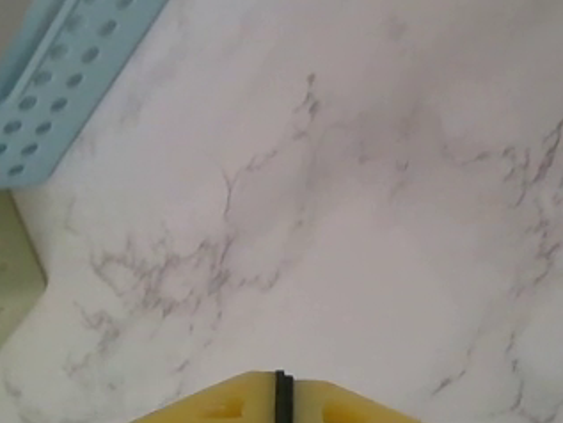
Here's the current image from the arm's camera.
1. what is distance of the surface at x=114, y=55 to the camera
294 millimeters
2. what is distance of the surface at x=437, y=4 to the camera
213 millimeters
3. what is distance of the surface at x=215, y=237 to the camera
276 millimeters
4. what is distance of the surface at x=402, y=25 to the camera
220 millimeters
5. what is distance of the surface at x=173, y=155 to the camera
290 millimeters
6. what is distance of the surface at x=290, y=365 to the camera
255 millimeters
